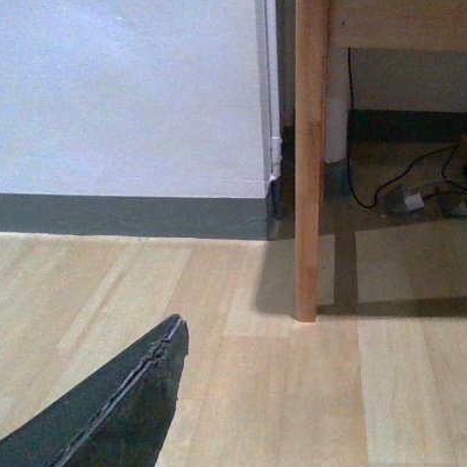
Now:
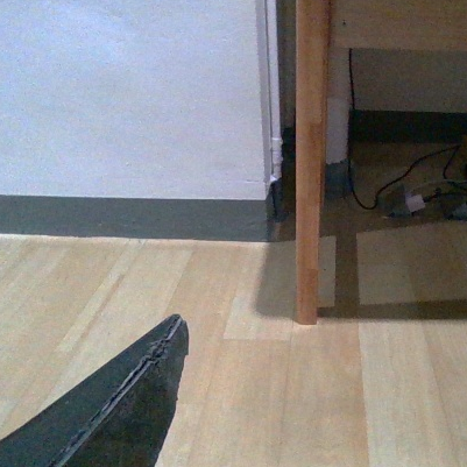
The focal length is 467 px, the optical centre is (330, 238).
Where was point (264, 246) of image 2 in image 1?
[264, 244]
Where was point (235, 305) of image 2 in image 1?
[235, 303]
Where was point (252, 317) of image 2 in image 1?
[251, 315]
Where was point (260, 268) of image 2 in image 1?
[259, 266]
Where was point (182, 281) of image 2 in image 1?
[181, 279]
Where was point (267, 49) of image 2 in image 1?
[266, 48]
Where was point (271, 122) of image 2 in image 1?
[271, 121]
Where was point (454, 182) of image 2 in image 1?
[453, 181]
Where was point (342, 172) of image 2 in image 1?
[342, 171]
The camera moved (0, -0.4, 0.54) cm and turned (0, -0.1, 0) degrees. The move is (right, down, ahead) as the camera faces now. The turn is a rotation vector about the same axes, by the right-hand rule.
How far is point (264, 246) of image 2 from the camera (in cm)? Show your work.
Same point in image 1: (264, 244)
Lens distortion: small
Without the rotation = (264, 244) rotated by (0, 0.1, 0) degrees = (265, 244)
Shift in y = 244 - 246 = -2 px, too small to triangulate
Depth by eye ≈ 109.4 cm
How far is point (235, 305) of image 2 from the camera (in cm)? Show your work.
Same point in image 1: (235, 303)
Lens distortion: small
Without the rotation = (235, 303) rotated by (0, 0.1, 0) degrees = (236, 303)
Shift in y = 303 - 305 = -2 px, too small to triangulate
Depth by eye ≈ 90.4 cm
